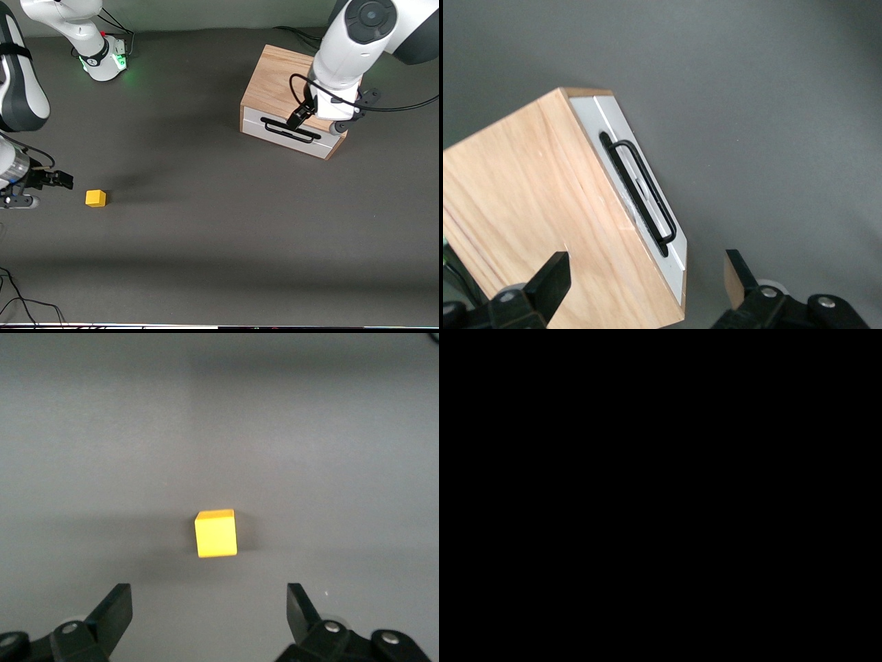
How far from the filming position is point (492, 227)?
0.359 m

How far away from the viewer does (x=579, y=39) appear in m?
0.484

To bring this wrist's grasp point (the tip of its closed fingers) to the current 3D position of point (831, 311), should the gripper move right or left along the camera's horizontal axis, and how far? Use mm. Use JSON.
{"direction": "right", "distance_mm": 68}

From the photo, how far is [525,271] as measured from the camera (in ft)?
1.225

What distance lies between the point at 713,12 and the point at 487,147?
0.408 m

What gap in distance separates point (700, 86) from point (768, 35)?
142 mm

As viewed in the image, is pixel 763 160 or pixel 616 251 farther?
pixel 763 160

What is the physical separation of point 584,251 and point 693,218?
0.854ft

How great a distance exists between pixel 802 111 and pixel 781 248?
0.280 m

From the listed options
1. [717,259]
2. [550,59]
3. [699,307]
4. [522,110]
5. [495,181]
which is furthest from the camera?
[699,307]

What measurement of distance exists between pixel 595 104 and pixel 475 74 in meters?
0.313

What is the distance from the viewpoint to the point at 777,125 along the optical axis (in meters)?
0.491

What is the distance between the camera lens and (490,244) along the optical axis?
36.7cm

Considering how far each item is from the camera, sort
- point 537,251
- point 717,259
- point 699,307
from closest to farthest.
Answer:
1. point 537,251
2. point 717,259
3. point 699,307

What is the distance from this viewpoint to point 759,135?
49.8 centimetres

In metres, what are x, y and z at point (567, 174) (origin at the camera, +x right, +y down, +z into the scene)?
(-0.119, 0.009, 0.327)

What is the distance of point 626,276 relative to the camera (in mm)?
358

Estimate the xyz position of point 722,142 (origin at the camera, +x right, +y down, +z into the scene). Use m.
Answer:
(0.109, -0.048, 0.509)

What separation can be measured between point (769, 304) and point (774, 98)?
44.9cm

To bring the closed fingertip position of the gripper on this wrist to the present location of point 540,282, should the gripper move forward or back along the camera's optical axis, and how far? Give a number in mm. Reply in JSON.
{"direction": "back", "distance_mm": 47}

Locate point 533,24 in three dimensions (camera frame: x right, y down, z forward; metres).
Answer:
(-0.242, -0.264, 0.485)

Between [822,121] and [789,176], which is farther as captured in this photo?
[789,176]

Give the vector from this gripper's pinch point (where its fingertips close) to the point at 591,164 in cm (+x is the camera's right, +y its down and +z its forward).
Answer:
(-7.8, -6.5, 15.7)

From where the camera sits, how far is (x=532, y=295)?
11.3 centimetres

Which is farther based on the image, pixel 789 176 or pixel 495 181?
pixel 789 176

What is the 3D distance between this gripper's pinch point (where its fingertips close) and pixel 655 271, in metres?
0.203

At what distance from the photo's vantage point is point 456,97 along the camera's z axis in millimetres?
537
